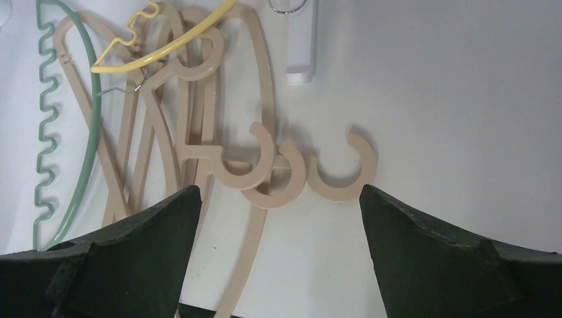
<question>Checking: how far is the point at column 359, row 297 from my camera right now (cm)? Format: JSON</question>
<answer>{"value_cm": 28.9}</answer>
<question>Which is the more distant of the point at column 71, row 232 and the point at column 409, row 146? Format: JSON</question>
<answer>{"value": "point at column 71, row 232"}</answer>
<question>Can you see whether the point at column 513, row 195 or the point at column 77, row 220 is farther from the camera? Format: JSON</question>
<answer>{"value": "point at column 77, row 220"}</answer>
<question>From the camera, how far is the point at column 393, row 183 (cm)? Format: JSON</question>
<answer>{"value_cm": 30.1}</answer>
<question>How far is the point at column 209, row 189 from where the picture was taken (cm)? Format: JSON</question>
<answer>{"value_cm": 34.0}</answer>
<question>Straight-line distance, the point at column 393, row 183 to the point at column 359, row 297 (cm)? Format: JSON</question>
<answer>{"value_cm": 12.3}</answer>
